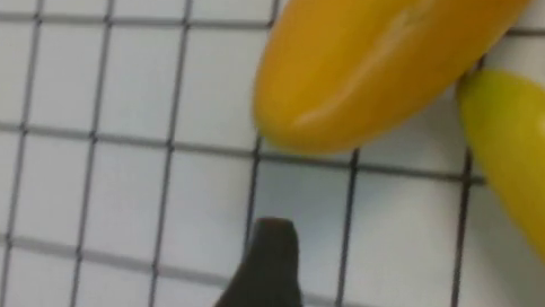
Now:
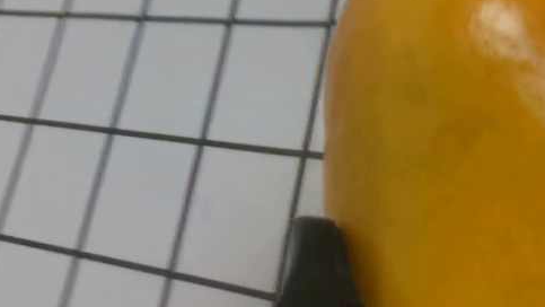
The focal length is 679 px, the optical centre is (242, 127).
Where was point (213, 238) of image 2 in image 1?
out of view
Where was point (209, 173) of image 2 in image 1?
out of view
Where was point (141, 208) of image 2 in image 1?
out of view
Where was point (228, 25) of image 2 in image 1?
out of view
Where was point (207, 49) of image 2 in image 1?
out of view
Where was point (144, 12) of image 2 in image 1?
out of view
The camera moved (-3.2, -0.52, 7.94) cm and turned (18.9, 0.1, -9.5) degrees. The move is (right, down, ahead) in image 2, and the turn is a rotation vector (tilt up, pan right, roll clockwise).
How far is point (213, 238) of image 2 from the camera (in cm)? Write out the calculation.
Same point in image 1: out of view, so can't triangulate
Estimated depth ≈ 24.6 cm
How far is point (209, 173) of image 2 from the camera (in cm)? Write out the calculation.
Same point in image 1: out of view, so can't triangulate
Estimated depth ≈ 25.5 cm
